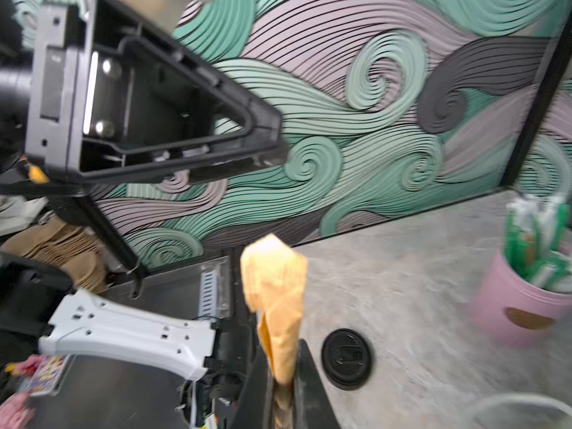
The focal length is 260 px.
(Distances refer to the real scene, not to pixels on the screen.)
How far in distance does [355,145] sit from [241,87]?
0.536 metres

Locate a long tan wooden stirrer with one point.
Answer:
(275,289)

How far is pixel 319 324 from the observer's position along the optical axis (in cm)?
54.0

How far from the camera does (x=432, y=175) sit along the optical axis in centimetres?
69.7

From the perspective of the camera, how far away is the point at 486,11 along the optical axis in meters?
0.472

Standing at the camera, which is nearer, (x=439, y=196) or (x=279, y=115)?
(x=279, y=115)

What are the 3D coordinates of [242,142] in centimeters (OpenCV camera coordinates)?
(-1.8, -2.8, 10.8)

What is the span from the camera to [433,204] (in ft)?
2.503

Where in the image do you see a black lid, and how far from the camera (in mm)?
(346, 358), 462 mm

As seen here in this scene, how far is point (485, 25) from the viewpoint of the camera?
48.7 cm

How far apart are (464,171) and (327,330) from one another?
1.763 ft

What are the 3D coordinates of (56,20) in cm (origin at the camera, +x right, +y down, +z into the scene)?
(-8.9, -7.0, 9.7)

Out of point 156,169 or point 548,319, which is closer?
point 156,169

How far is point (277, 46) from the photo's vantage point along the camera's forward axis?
44.3cm

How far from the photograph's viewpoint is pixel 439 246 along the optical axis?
0.620 meters

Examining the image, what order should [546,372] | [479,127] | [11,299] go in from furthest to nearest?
[479,127] → [546,372] → [11,299]

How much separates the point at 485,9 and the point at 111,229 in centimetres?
86.2

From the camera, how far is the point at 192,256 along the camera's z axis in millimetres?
714

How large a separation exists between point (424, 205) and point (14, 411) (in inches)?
39.37
